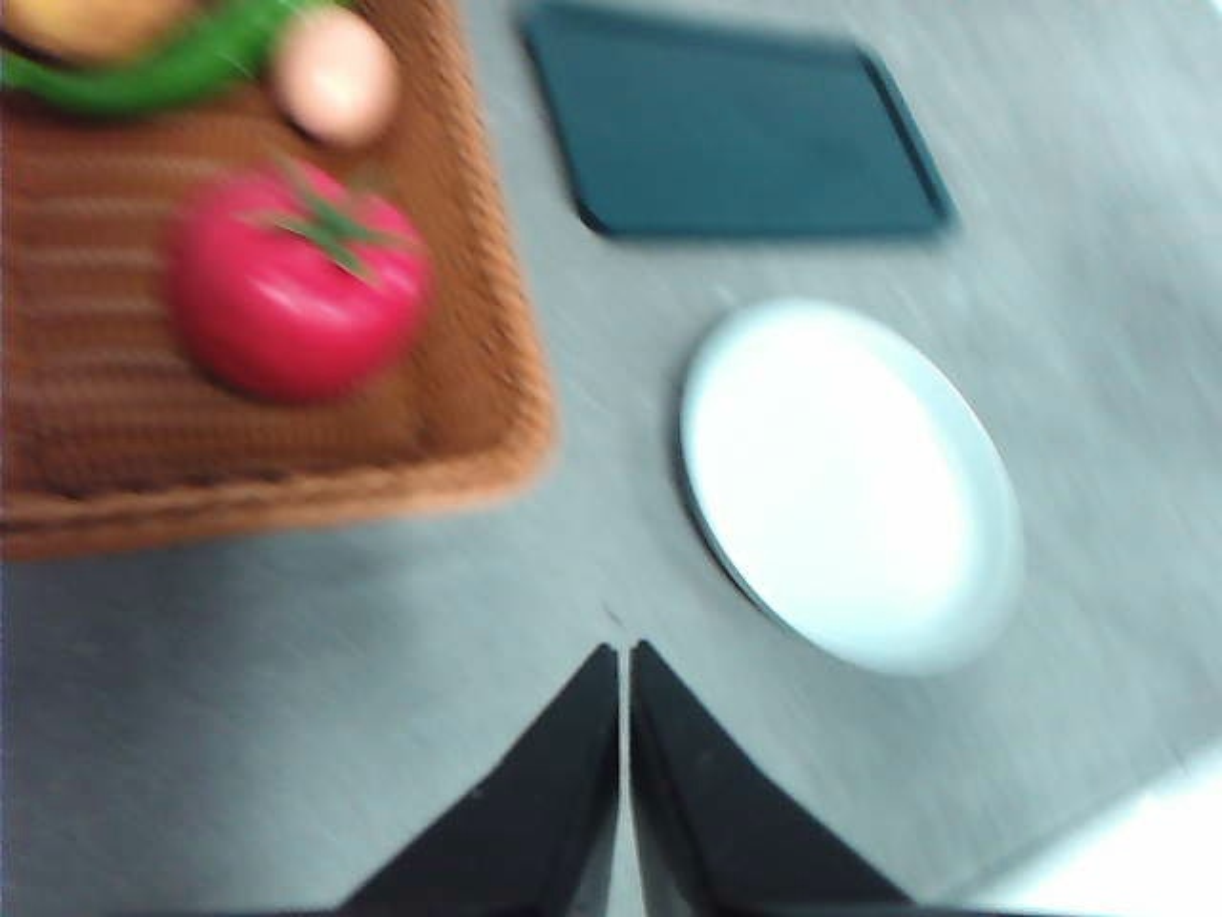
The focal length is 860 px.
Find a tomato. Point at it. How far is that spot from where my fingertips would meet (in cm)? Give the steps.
Where the fingertips would meet: pixel (632, 668), depth ≈ 12.3 cm
Tomato: pixel (293, 281), depth ≈ 26.7 cm
Ahead = object depth − fingertip depth = 26.7 − 12.3 = 14.4 cm
Right of the fingertips ≈ -10.3 cm
Down from the fingertips ≈ -8.4 cm
Distance = √(ahead² + right² + down²) = √(14.4² + (-10.3)² + (-8.4)²) = 19.6 cm
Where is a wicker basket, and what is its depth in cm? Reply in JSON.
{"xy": [501, 383], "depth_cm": 31.2}
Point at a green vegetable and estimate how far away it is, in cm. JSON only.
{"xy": [170, 69], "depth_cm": 33.5}
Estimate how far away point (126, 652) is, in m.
0.28
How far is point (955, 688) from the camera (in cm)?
41.0
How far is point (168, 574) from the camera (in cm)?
29.3
